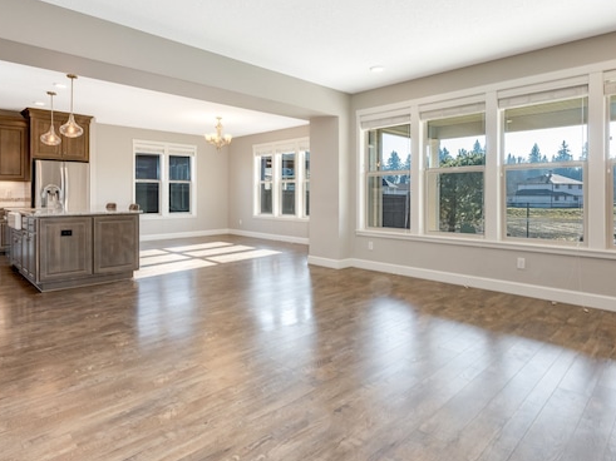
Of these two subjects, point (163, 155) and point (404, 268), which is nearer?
point (404, 268)

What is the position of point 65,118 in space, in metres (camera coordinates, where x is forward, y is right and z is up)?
(7.78, -4.84, 2.25)

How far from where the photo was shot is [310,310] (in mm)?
4109

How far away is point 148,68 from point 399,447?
3772 millimetres

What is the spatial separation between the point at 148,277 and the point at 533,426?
16.1ft

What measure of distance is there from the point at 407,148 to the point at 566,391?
3925 millimetres

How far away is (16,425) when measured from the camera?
2.05 m

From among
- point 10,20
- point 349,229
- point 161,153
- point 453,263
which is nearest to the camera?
point 10,20

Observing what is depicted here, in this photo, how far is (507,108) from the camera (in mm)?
4724

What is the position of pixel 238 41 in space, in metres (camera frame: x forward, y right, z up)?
(4.03, -0.72, 1.97)

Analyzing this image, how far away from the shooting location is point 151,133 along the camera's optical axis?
9671mm

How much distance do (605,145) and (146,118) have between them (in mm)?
7844

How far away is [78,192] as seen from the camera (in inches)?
315

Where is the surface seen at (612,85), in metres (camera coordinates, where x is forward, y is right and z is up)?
(3.96, 3.04, 1.45)

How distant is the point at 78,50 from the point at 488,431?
4081mm

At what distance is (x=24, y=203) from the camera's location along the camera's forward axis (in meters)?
7.93

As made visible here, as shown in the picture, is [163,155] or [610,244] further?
[163,155]

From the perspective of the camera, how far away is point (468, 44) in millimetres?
4178

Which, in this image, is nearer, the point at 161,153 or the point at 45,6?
the point at 45,6

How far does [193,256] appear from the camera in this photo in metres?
7.45

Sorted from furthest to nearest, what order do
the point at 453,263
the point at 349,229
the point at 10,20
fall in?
the point at 349,229 → the point at 453,263 → the point at 10,20

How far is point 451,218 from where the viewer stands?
5.41m

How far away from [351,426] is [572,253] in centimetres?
351
